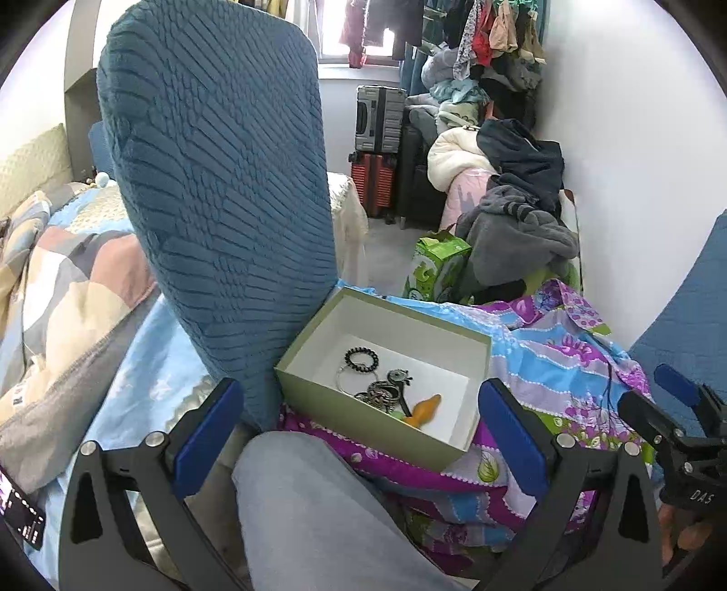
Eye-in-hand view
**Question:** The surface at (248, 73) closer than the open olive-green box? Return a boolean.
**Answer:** true

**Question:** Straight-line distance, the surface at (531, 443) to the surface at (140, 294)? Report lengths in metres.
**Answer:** 0.366

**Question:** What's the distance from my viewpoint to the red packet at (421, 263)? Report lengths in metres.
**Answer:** no red packet in this image

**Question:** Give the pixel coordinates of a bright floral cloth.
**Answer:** (559, 363)

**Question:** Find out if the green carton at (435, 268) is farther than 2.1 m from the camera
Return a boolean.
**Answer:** false

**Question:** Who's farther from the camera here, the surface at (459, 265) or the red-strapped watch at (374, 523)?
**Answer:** no red-strapped watch visible

